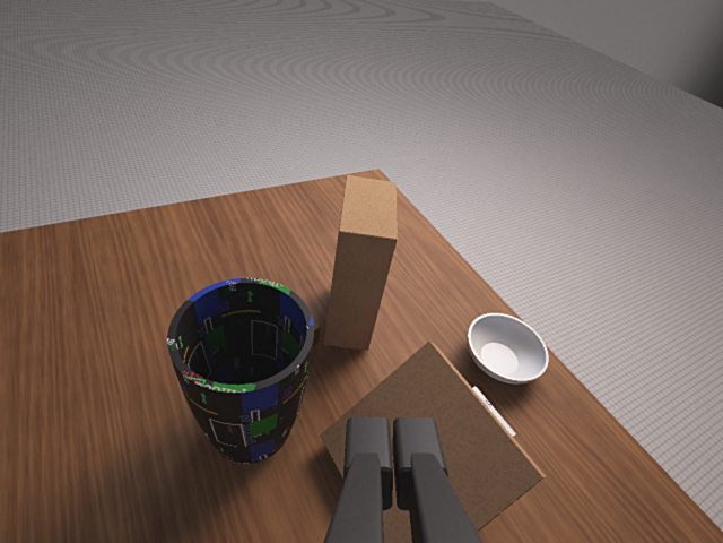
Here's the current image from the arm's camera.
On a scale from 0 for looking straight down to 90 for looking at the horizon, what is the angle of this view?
About 46 degrees.
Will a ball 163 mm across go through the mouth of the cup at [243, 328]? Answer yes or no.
No.
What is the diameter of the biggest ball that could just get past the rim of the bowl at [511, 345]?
About 80 mm.
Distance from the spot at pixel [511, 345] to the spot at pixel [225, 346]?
About 306 mm.
